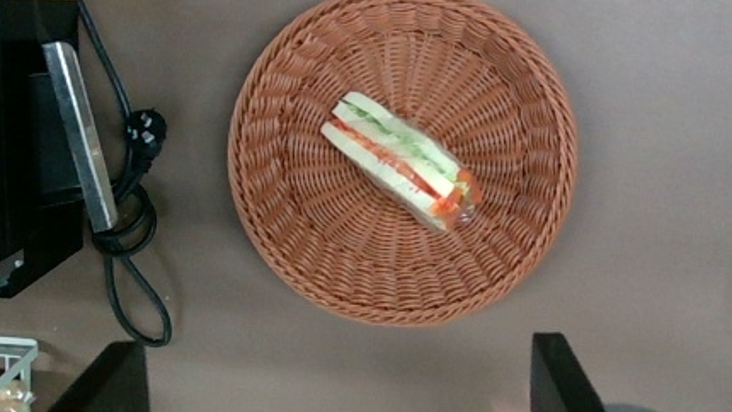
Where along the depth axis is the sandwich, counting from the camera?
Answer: 0.536 meters
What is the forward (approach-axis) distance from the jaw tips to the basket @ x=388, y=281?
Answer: 0.417 meters
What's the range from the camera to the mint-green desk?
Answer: not in the image
